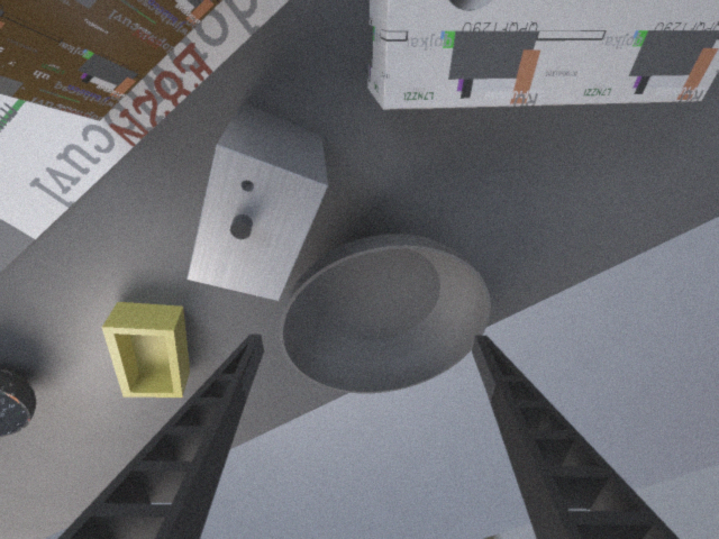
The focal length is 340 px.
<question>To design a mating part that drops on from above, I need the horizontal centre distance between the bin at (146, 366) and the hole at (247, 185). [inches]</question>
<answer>roughly 8.2 in</answer>
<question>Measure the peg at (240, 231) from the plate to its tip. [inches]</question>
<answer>roughly 0.3 in</answer>
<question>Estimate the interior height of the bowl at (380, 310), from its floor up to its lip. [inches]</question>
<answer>roughly 1.5 in</answer>
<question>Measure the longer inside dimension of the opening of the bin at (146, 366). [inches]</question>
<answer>roughly 3.0 in</answer>
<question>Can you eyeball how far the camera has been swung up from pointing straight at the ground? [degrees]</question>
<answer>roughly 39°</answer>
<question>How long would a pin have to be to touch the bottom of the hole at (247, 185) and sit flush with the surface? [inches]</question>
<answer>roughly 0.3 in</answer>
